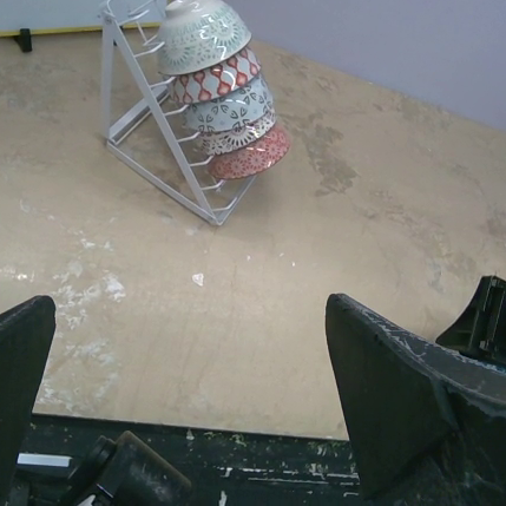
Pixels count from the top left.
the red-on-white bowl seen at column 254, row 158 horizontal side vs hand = right
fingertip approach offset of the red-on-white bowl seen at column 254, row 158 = 36.6 cm
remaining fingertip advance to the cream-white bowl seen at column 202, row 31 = 40.8 cm
